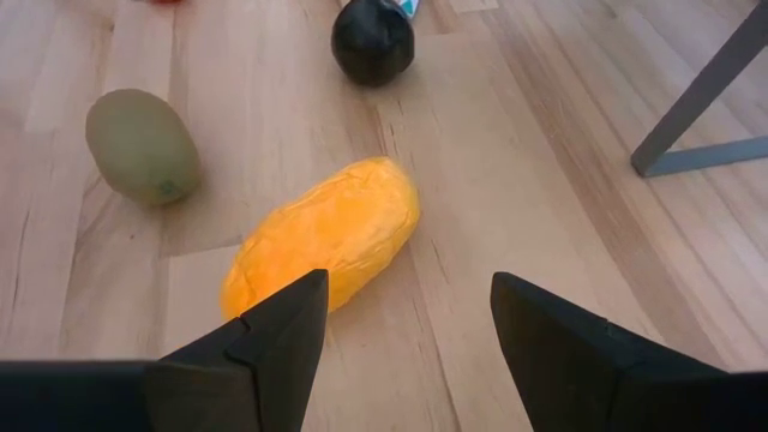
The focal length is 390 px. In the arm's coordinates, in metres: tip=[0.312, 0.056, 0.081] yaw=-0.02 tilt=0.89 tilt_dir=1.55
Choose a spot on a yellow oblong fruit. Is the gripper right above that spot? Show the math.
Yellow oblong fruit: pixel (340, 232)
Spot straight below the gripper: (403, 353)
Error right in the image ≈ -0.029 m
Error up in the image ≈ 0.041 m
Image right, in the arm's axes = (cos(yaw), sin(yaw)) = (cos(-0.02), sin(-0.02)) = (1.000, -0.020)
Image up, in the arm's axes = (-sin(yaw), cos(yaw)) = (0.020, 1.000)
Move = error right × image right + error up × image up = -0.029 × (1.000, -0.020) + 0.041 × (0.020, 1.000) = (-0.028, 0.042) m
Goal = tip + move = (0.312, 0.056) + (-0.028, 0.042) = (0.284, 0.098) m
Distance to move = √((-0.028)² + 0.042²) = 0.050 m
Lined up (within 0.02 m)? 0.050 ≥ 0.02, so no
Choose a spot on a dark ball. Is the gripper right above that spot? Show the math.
Dark ball: pixel (372, 37)
Spot straight below the gripper: (403, 353)
Error right in the image ≈ -0.017 m
Error up in the image ≈ 0.186 m
Image right, in the arm's axes = (cos(yaw), sin(yaw)) = (cos(-0.02), sin(-0.02)) = (1.000, -0.020)
Image up, in the arm's axes = (-sin(yaw), cos(yaw)) = (0.020, 1.000)
Move = error right × image right + error up × image up = -0.017 × (1.000, -0.020) + 0.186 × (0.020, 1.000) = (-0.013, 0.186) m
Goal = tip + move = (0.312, 0.056) + (-0.013, 0.186) = (0.299, 0.242) m
Distance to move = √((-0.013)² + 0.186²) = 0.186 m
Lined up (within 0.02 m)? 0.186 ≥ 0.02, so no
